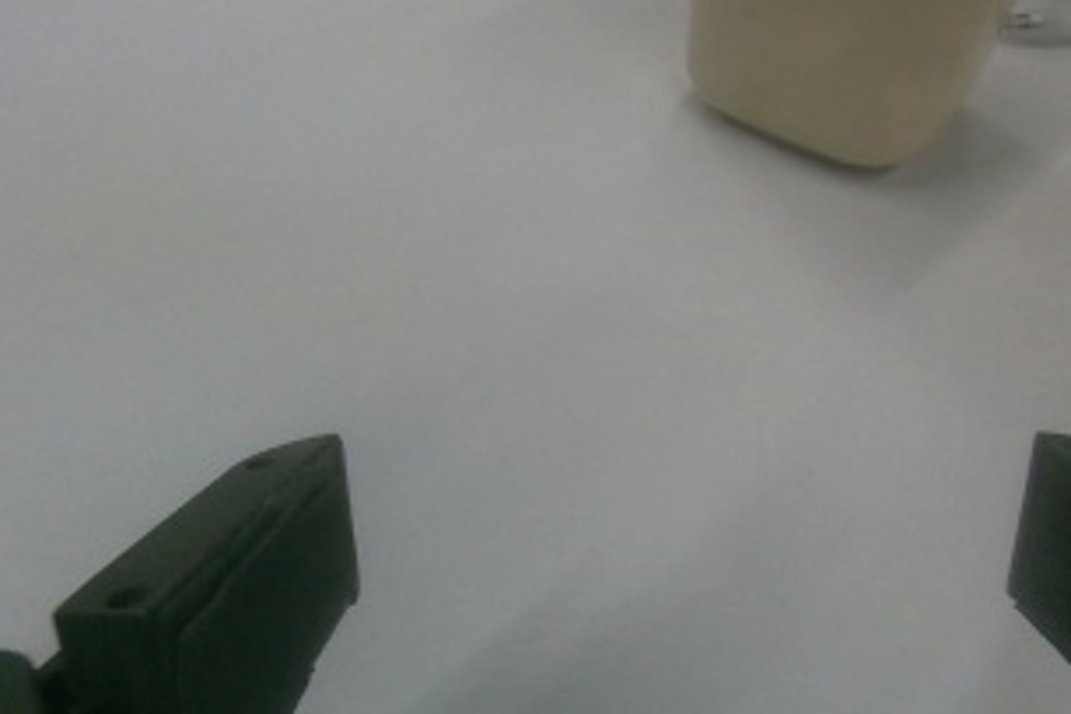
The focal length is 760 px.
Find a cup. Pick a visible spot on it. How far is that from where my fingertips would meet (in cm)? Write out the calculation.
Where the fingertips would meet: pixel (674, 470), depth ≈ 11.4 cm
Cup: pixel (845, 68), depth ≈ 20.2 cm
Forward = object depth - fingertip depth = 20.2 - 11.4 = 8.8 cm
Right of the fingertips ≈ 5.3 cm
Down from the fingertips ≈ -10.2 cm
Straight-line distance = √(forward² + right² + down²) = √(8.8² + 5.3² + (-10.2)²) = 14.5 cm
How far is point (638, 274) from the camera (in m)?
0.198
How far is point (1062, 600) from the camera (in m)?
0.085
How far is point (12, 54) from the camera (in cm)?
24.2
